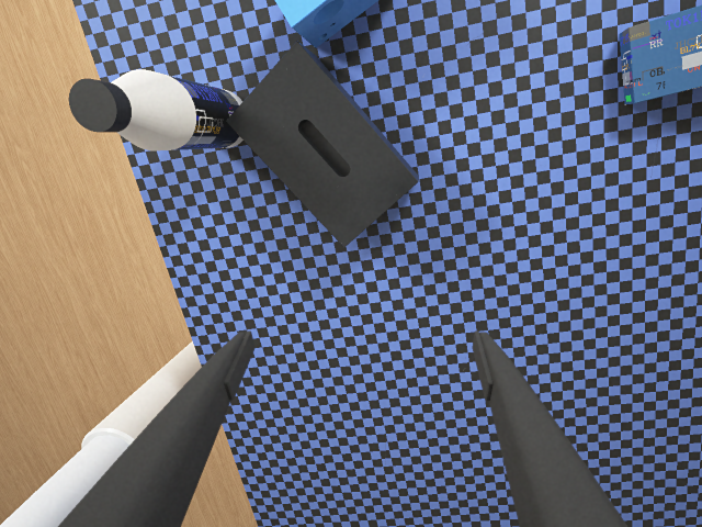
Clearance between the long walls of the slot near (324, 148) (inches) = 0.5
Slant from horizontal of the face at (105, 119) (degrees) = 0
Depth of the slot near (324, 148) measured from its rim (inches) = 0.5
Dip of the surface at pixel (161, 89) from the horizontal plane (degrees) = 66
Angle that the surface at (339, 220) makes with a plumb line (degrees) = 90
